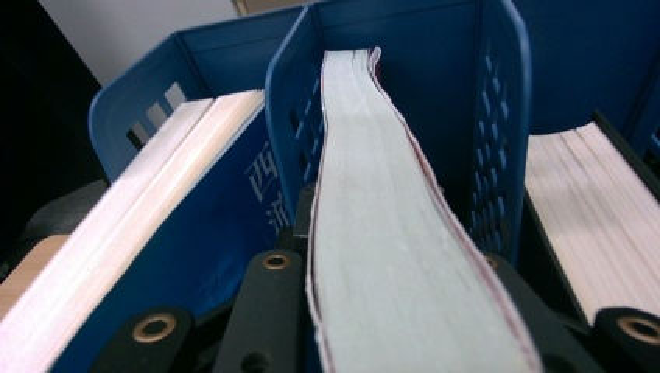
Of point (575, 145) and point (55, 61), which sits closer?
point (575, 145)

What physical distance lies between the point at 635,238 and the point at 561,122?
0.324ft

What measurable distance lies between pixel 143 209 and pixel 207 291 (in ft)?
0.143

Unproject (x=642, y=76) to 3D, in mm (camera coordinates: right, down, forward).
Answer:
(155, -54, 167)

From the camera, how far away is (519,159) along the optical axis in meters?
0.106

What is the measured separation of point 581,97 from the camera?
0.583 ft

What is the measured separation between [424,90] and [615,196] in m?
0.104

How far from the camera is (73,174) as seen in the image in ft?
4.760

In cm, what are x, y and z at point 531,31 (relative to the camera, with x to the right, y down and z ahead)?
(9.7, -7.4, 16.0)

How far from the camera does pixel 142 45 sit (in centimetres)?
136.0

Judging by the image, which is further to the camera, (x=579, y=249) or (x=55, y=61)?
(x=55, y=61)

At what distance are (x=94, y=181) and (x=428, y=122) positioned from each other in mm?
1707

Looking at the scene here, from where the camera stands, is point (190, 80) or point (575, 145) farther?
point (190, 80)

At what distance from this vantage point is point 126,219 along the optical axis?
0.419 ft

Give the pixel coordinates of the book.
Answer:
(389, 233)

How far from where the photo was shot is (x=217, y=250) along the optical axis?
5.86 inches

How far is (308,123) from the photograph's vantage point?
0.522ft

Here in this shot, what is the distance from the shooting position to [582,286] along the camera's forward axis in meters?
0.104
